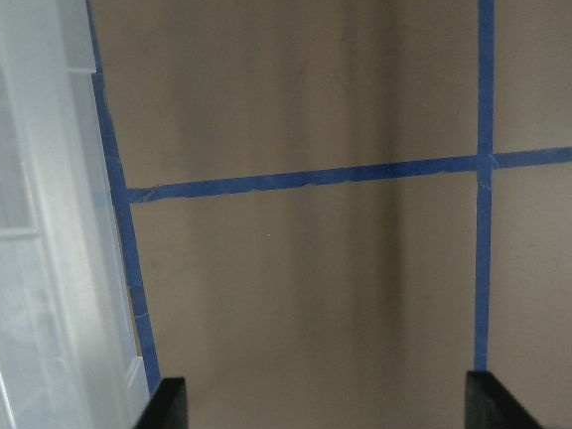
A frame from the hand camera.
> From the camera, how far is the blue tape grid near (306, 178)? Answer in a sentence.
Its depth is about 30.2 cm.
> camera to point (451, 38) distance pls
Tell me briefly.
Estimated at 28.2 cm.
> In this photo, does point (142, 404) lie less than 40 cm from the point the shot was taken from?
yes
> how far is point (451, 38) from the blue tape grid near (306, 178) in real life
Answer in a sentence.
It's about 12.3 cm.
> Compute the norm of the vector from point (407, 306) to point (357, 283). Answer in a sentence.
I get 4.0 cm.
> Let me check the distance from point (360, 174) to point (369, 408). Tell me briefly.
Around 17.8 cm.
